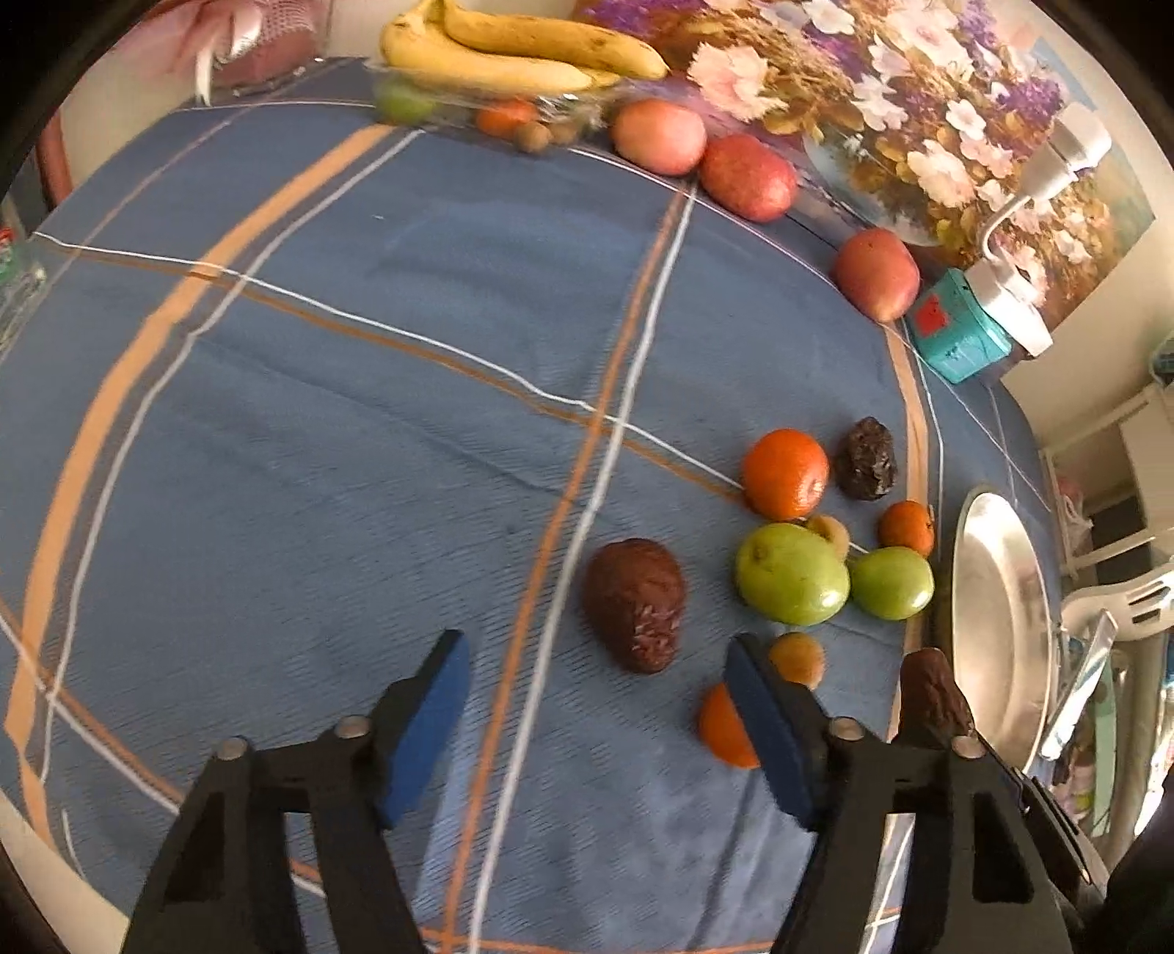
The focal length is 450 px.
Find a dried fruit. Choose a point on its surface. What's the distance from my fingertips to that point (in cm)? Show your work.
Where the fingertips would meet: pixel (592, 632), depth ≈ 13.1 cm
Dried fruit: pixel (633, 584), depth ≈ 13.6 cm
Ahead = object depth − fingertip depth = 13.6 − 13.1 = 0.5 cm
Right of the fingertips ≈ 1.2 cm
Down from the fingertips ≈ -1.4 cm
Distance = √(ahead² + right² + down²) = √(0.5² + 1.2² + (-1.4)²) = 1.9 cm
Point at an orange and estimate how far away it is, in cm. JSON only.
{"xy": [784, 468], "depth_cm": 16.9}
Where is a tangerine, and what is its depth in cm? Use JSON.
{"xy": [907, 525], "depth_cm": 19.7}
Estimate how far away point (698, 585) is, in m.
0.172
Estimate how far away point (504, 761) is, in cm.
13.0
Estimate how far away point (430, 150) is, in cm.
20.8
